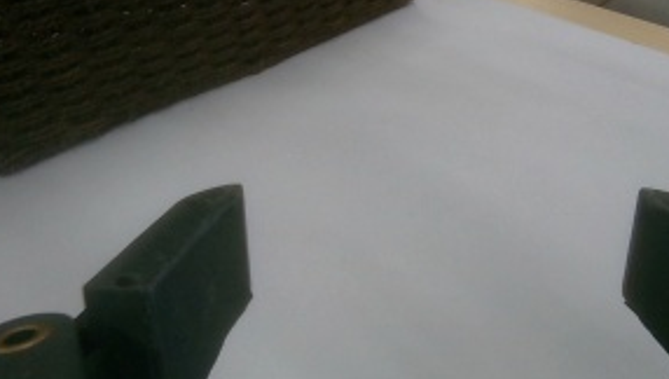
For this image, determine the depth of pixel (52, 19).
Close to 316 millimetres.

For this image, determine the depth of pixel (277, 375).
Close to 220 millimetres.

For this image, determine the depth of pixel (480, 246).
Close to 258 millimetres.

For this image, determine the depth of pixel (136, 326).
Close to 70 millimetres.

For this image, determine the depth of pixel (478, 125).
Close to 334 millimetres.

